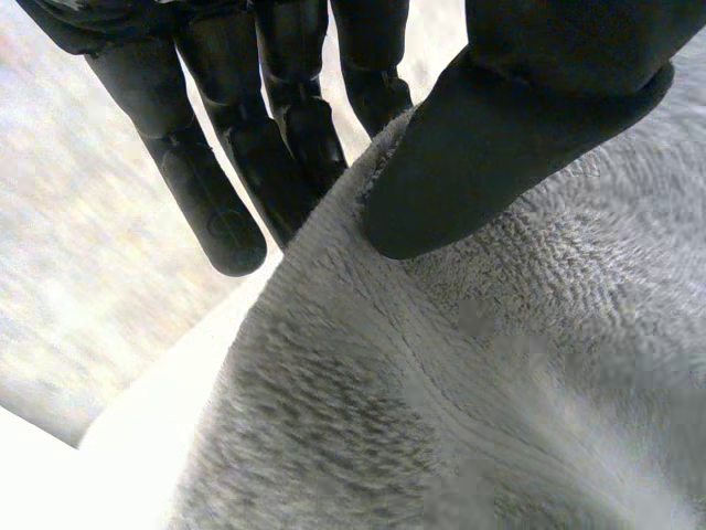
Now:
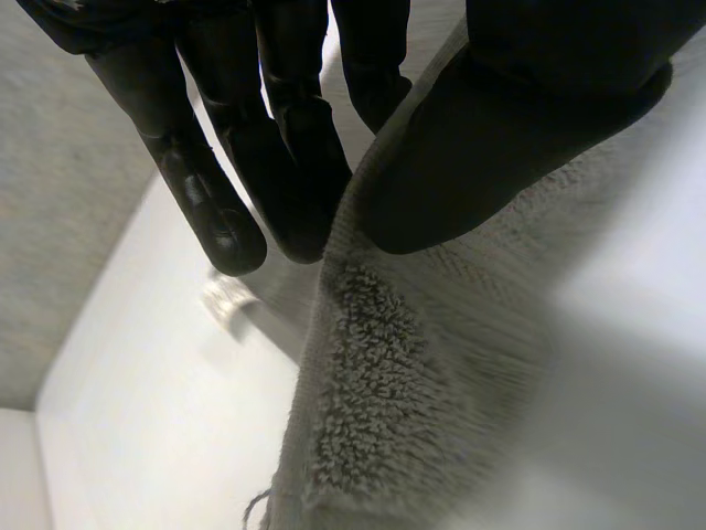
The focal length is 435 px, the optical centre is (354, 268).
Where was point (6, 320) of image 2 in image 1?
[94, 352]
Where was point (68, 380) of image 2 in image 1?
[124, 432]
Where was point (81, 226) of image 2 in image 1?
[192, 286]
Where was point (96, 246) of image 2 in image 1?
[197, 307]
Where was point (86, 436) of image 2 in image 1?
[126, 510]
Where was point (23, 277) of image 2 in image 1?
[126, 317]
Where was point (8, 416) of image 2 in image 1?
[54, 448]
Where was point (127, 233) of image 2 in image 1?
[229, 304]
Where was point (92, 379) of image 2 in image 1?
[150, 444]
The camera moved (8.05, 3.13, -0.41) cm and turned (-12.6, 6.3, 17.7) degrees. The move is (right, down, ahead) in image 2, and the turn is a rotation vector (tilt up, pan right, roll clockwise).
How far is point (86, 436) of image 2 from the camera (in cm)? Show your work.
Same point in image 1: (126, 510)
Lens distortion: small
Without the rotation = (126, 510) rotated by (12.6, -6.3, -17.7) degrees = (159, 466)
Parallax in x = 159 − 86 = 73 px
Pixels from centre = 159 − 354 = -195 px
Depth = (focal length × move right − pixels from centre × move ahead) / parallax = (435 × 8.05 − (-195) × (-0.41)) / 73 = (3501.75 − 79.95) / 73 = 3421.8 / 73 = 46.9 cm
